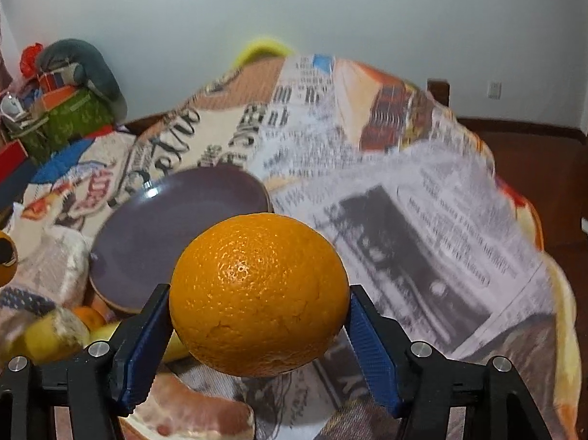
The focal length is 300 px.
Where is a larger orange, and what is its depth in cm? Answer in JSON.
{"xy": [259, 292], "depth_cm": 8.7}
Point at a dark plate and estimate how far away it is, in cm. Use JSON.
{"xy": [141, 242], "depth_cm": 29.9}
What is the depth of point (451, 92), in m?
1.236
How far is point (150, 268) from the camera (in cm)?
27.1
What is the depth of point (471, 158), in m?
0.316
